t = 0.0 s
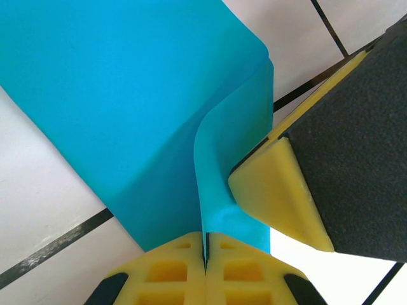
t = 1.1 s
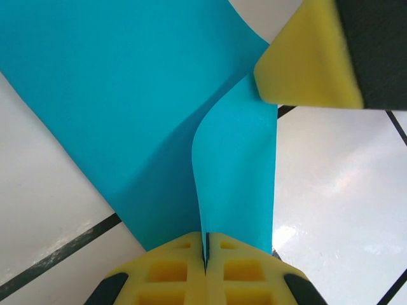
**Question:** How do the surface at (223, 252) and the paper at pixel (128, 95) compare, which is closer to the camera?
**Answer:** The surface at (223, 252).

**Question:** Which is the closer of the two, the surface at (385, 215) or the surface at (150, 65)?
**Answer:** The surface at (150, 65).

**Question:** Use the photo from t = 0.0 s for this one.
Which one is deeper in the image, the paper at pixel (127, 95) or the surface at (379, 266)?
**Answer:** The surface at (379, 266).

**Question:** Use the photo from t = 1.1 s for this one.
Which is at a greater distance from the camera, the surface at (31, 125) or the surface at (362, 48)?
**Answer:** The surface at (31, 125).

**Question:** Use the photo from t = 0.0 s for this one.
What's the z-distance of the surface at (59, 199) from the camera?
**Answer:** 8.5 centimetres.

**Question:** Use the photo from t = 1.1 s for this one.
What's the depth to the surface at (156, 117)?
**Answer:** 9.7 centimetres.

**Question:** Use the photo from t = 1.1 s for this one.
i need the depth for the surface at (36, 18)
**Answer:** 9.1 centimetres.

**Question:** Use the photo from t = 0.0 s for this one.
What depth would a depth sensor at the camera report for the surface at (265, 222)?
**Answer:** 8.7 centimetres.

